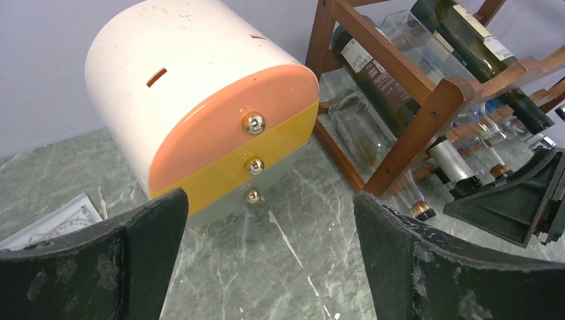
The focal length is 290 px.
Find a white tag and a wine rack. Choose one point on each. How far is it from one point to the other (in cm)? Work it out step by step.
White tag: at (493, 45), depth ≈ 44.1 cm
Wine rack: at (444, 99), depth ≈ 26.7 cm
Offset across the image ≈ 21.5 cm
Depth offset = 44.1 - 26.7 = 17.4 cm
Straight-line distance = √(offset across the image² + depth offset²) = √(21.5² + 17.4²) = 27.7 cm
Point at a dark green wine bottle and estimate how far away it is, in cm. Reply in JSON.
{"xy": [466, 38], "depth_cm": 46.0}
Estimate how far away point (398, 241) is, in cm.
9.2
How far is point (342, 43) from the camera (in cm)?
42.4
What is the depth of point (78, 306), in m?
0.07
